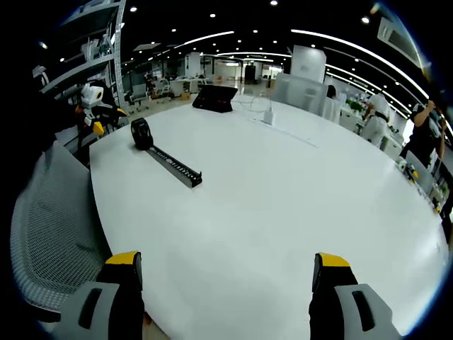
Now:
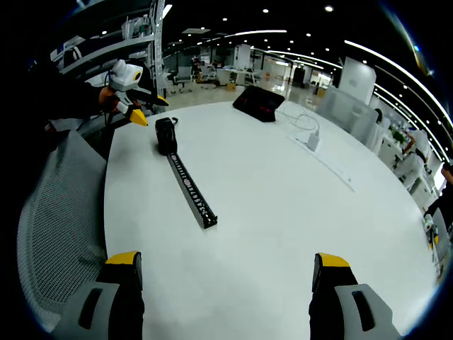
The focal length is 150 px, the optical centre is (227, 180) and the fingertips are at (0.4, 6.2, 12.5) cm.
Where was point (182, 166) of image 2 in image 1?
[161, 152]
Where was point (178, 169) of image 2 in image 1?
[158, 155]
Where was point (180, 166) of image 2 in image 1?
[160, 152]
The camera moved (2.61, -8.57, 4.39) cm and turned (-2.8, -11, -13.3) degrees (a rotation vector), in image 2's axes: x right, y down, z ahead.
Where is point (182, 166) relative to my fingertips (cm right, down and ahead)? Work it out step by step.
In image 1: (161, 152)
Lens distortion: too large to triangulate
Depth ≈ 32.2 cm
Right of the camera ≈ -10.2 cm
Down from the camera ≈ -3.1 cm
From the fingertips = (right, down, depth) - fingertips = (-10.2, -3.1, 32.2) - (0.4, 6.2, 12.5) = (-10.6, -9.3, 19.7) cm
Between the fingers? no
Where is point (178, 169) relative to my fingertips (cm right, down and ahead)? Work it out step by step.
In image 1: (158, 155)
Lens distortion: too large to triangulate
Depth ≈ 31.7 cm
Right of the camera ≈ -11.0 cm
Down from the camera ≈ -2.5 cm
From the fingertips = (right, down, depth) - fingertips = (-11.0, -2.5, 31.7) - (0.4, 6.2, 12.5) = (-11.4, -8.7, 19.2) cm
Between the fingers? no
